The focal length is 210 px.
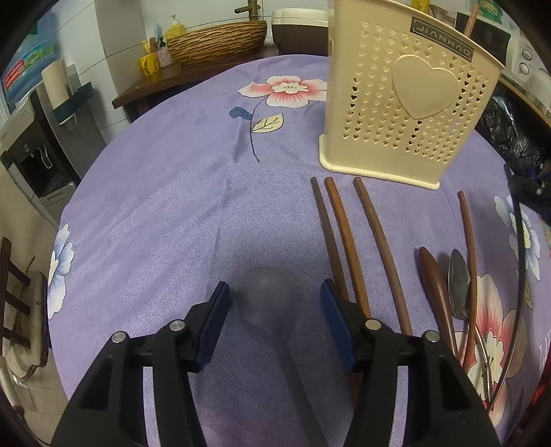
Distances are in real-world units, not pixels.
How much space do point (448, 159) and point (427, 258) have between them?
10.0 cm

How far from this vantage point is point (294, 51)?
478 millimetres

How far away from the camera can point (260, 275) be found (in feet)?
0.426

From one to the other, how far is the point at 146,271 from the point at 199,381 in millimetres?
84

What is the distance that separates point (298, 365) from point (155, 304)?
0.097 metres

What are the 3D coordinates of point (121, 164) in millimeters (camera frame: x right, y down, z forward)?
(-194, -84, 204)

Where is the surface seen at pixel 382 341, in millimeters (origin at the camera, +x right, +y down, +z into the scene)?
(40, 42, 65)

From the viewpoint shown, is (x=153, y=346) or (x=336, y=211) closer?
(x=153, y=346)

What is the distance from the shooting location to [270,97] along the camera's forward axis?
0.271 m

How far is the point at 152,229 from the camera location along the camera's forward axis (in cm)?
14.9

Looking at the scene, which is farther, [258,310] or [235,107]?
[235,107]

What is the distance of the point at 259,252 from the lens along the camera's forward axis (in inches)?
5.44

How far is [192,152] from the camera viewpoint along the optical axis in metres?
0.200

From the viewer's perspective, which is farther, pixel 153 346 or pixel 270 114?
pixel 270 114

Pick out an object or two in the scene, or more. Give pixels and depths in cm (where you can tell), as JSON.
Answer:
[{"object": "cream perforated plastic utensil holder", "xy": [406, 103], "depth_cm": 10.8}, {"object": "dark wooden spoon", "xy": [436, 285], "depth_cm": 10.9}, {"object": "translucent grey plastic spoon", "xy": [265, 299], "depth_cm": 12.2}, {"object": "metal spoon", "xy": [460, 282]}]

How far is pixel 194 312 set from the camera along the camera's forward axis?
0.088m

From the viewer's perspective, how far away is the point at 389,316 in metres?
0.112

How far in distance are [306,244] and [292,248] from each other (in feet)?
0.034
